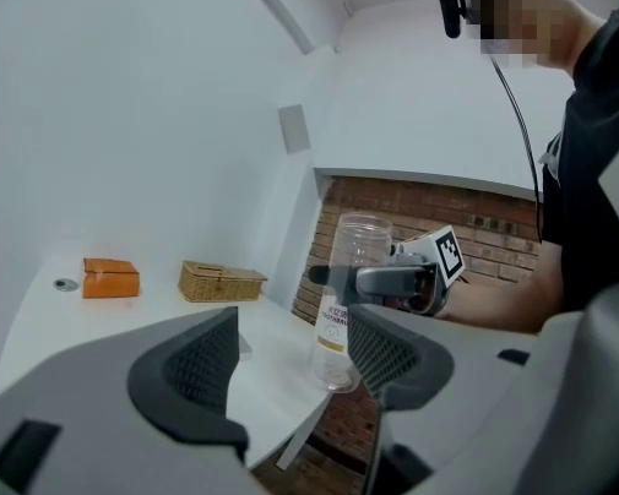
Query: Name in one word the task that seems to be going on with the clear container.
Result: Grasping
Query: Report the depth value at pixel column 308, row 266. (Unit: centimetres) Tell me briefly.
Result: Roughly 96.2 cm from the viewpoint.
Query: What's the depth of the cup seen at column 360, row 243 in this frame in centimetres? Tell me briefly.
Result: Roughly 19.5 cm from the viewpoint.
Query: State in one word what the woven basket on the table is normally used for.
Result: Storage
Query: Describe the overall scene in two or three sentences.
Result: A gripper's dark, textured jaws are in the foreground, near a white table holding a woven basket and an orange item. A clear plastic container with a printed label is held by another gripper with a cube-shaped marker attached, and a person in dark clothing is at the right. White walls and a section of brick wall are in the background.
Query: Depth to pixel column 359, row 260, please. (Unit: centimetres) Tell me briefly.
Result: Depth: 19.4 cm.
